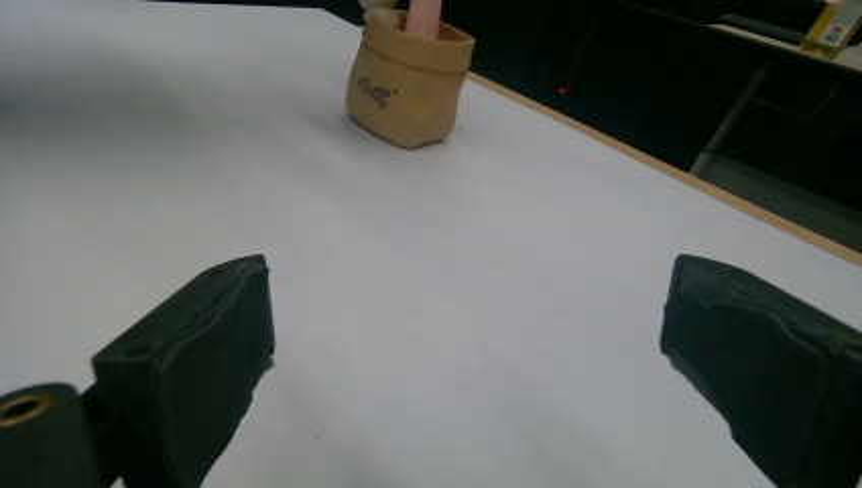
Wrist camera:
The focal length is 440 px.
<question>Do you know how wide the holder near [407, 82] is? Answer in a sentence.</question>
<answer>To grasp the holder near [407, 82], the gripper must open about 8.0 centimetres.</answer>
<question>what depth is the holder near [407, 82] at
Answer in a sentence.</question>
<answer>From where the picture was taken, the holder near [407, 82] is about 29.5 centimetres away.</answer>
